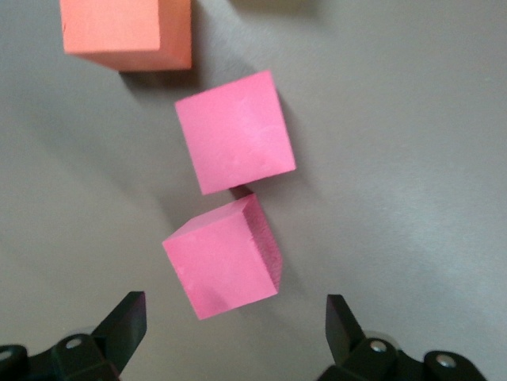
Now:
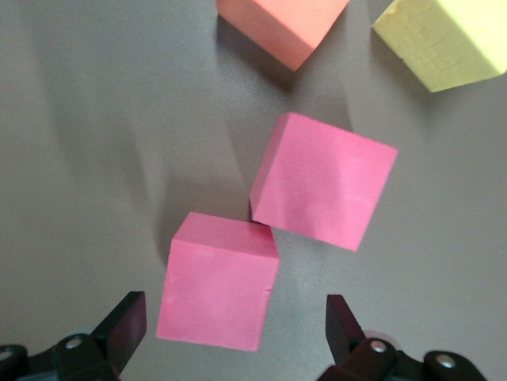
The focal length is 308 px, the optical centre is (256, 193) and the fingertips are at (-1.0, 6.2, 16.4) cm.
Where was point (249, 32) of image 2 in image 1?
[140, 68]
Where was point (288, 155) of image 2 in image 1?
[194, 132]
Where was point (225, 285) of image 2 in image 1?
[218, 254]
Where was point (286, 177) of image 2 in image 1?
[204, 149]
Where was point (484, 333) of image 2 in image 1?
out of view
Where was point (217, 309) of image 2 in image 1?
[225, 276]
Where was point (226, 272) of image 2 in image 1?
[211, 244]
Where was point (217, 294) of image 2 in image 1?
[217, 265]
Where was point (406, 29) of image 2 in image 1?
out of view
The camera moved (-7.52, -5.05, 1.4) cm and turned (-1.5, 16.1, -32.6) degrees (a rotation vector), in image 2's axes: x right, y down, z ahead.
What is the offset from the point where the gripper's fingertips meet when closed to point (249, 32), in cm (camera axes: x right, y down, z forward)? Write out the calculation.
Same point in image 1: (140, 68)
Lens distortion: small
Corrected for the turn = (140, 68) rotated by (1.5, -16.1, 32.6) degrees = (137, -32)
Disparity in x = 137 − 249 = -112 px
Pixels from centre = 137 − 256 = -119 px
Depth = (focal length × move right − pixels from centre × move ahead) ÷ disparity = (308 × (-7.52) − (-119) × 1.4) ÷ (-112) = (-2316.16 − (-166.6)) ÷ (-112) = -2149.56 ÷ (-112) = 19.2 cm
Right of the camera = (x − centre x) × depth ÷ focal length = (249 − 256) × 19.2 ÷ 308 = -0.4 cm
Down from the camera = (y − centre y) × depth ÷ focal length = (32 − 193) × 19.2 ÷ 308 = -10.0 cm
Offset = (right, down, depth) − fingertips = (-0.4, -10.0, 19.2) − (-1.0, 6.2, 16.4) = (0.6, -16.2, 2.8) cm
Between the fingers? no
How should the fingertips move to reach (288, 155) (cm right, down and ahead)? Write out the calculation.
Same point in image 1: (194, 132)
Lens distortion: small
Corrected for the turn = (194, 132) rotated by (1.5, -16.1, 32.6) degrees = (151, 67)
Disparity in x = 151 − 288 = -137 px
Pixels from centre = 151 − 256 = -105 px
Depth = (focal length × move right − pixels from centre × move ahead) ÷ disparity = (308 × (-7.52) − (-105) × 1.4) ÷ (-137) = (-2316.16 − (-147)) ÷ (-137) = -2169.16 ÷ (-137) = 15.8 cm
Right of the camera = (x − centre x) × depth ÷ focal length = (288 − 256) × 15.8 ÷ 308 = 1.6 cm
Down from the camera = (y − centre y) × depth ÷ focal length = (155 − 193) × 15.8 ÷ 308 = -1.9 cm
Offset = (right, down, depth) − fingertips = (1.6, -1.9, 15.8) − (-1.0, 6.2, 16.4) = (2.6, -8.1, -0.6) cm
Between the fingers? no
